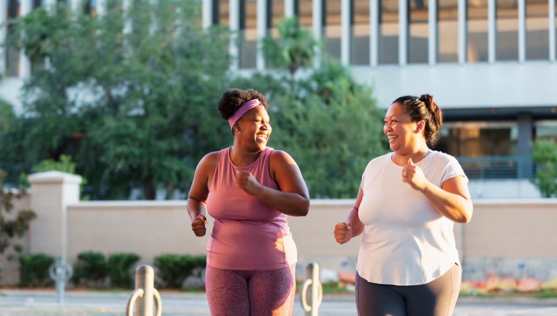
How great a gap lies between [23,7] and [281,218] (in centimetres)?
4121

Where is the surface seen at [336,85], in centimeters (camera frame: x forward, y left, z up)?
(3067, -229, 288)

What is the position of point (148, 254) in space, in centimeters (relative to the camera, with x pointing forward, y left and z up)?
(1880, 315, -234)

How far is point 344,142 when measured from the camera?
78.8 ft

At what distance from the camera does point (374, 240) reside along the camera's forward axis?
3.96m

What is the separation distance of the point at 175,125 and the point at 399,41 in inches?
570

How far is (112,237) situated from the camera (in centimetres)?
1900

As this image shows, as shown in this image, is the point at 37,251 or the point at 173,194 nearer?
the point at 37,251

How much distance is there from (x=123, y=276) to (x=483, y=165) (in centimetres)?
2401

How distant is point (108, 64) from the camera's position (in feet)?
93.6

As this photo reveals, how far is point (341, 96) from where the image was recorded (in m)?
26.9

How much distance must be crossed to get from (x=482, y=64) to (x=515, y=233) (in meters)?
23.4

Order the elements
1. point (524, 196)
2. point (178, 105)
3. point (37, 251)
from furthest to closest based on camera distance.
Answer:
point (524, 196) > point (178, 105) > point (37, 251)

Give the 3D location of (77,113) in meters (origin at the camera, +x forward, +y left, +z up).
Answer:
(31.17, 8.08, 1.78)

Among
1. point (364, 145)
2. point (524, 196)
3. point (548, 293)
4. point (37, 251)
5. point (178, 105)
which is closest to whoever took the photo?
point (548, 293)

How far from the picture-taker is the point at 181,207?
60.6ft

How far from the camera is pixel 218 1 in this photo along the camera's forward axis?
4062cm

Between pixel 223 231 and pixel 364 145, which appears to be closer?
pixel 223 231

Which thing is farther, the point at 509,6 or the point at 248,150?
the point at 509,6

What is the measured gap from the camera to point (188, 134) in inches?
1209

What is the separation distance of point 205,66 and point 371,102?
24.5 ft

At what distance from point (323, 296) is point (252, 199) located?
12802 millimetres

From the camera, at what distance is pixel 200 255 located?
18.4m
